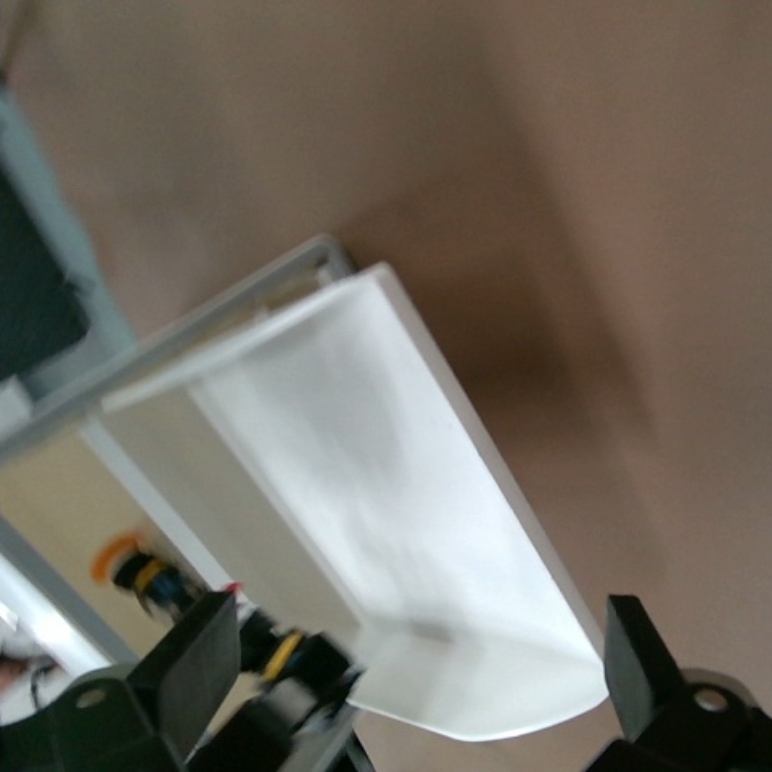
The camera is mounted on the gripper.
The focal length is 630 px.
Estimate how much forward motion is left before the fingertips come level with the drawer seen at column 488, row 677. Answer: I'd say 20.4 cm.
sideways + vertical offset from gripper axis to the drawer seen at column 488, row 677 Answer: 2.7 cm right and 13.0 cm down, roughly.
